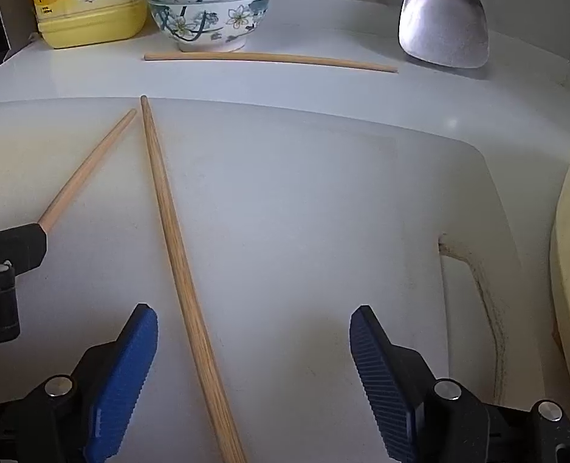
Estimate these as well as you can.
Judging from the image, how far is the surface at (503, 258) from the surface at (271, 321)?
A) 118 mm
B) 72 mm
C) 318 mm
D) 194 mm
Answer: A)
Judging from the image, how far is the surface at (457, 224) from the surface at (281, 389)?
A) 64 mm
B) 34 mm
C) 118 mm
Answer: C)
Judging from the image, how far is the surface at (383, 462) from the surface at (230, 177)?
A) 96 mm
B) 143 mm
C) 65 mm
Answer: B)
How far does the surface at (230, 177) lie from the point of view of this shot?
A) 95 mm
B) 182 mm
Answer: B)
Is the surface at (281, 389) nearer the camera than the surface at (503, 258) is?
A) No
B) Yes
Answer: B)
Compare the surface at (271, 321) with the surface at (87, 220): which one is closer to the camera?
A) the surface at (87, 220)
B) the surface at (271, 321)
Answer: B)
